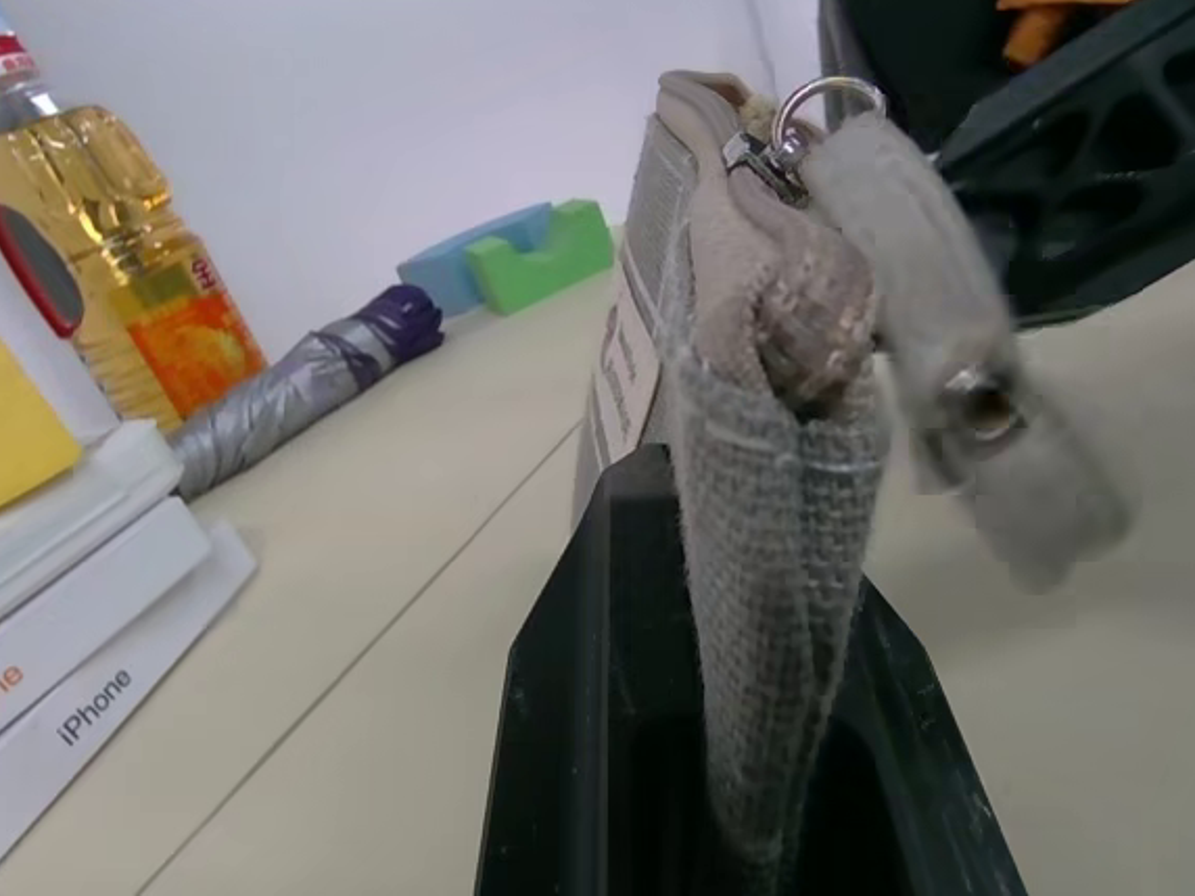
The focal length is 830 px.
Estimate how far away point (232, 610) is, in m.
0.349
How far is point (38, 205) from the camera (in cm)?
51.7
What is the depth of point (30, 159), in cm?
50.5
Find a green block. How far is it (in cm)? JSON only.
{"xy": [512, 278], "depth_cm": 63.0}
